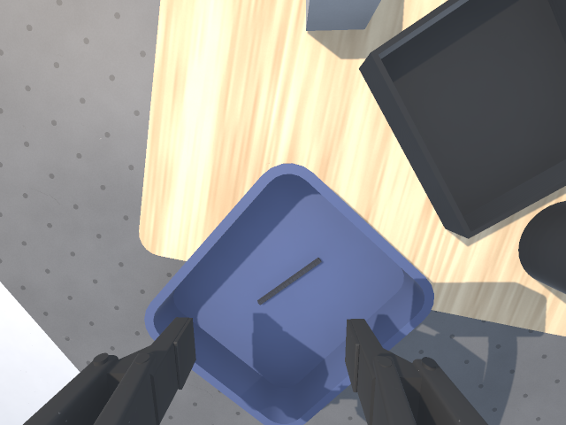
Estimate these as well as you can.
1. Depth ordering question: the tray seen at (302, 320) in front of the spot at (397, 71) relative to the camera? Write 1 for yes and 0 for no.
0
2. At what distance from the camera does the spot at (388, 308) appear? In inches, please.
6.4
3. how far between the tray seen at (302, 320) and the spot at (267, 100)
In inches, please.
5.5
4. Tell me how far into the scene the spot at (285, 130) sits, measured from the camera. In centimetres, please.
15.2
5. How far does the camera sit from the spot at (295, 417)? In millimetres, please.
159
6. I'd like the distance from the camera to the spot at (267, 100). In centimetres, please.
14.9
